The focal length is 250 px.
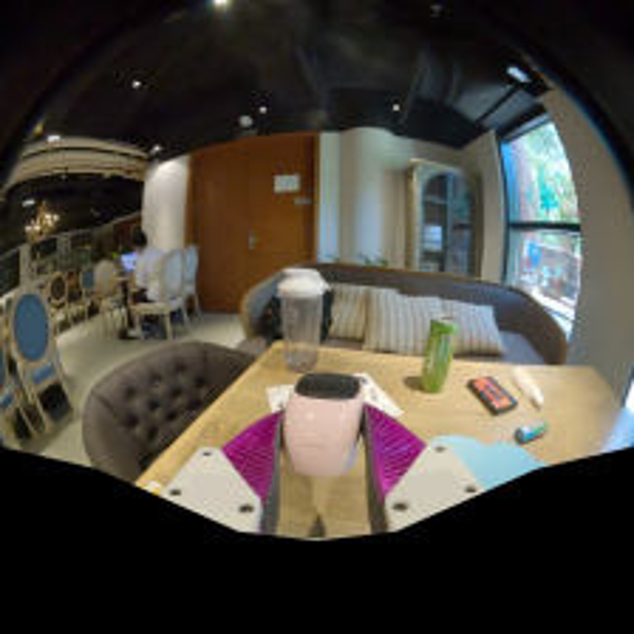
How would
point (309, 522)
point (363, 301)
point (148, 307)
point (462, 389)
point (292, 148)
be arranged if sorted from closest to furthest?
point (309, 522), point (462, 389), point (363, 301), point (148, 307), point (292, 148)

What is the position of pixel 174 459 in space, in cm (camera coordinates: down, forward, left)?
(21.2, 27.1, 21.2)

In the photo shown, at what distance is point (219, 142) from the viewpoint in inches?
103.63

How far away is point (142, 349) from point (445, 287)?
2.86 metres

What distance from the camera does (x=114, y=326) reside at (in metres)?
2.62

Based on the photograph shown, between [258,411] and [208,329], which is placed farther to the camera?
[208,329]

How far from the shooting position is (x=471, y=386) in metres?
0.44

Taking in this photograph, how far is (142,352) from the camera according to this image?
210.6 centimetres

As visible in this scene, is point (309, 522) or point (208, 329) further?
point (208, 329)

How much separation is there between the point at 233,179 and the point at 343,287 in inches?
102.12

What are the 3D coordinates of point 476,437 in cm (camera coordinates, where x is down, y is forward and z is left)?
(20.2, 31.1, -26.6)

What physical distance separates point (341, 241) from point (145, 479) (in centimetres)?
297.1

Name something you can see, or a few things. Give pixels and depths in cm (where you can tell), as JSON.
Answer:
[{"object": "green bottle", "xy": [437, 352], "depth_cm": 42.9}, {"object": "grey armchair", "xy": [148, 403], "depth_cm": 56.5}, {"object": "clear pitcher", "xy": [301, 321]}, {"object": "sofa", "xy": [425, 312]}, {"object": "pale pink-white mouse", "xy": [324, 425]}, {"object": "wooden table", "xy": [539, 440]}]

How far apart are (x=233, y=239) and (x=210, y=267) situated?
541 mm

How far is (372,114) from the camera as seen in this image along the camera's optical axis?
224.7 centimetres

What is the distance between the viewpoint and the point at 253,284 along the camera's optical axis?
3.29 meters

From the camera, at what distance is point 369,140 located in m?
2.42

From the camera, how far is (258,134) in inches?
101.54
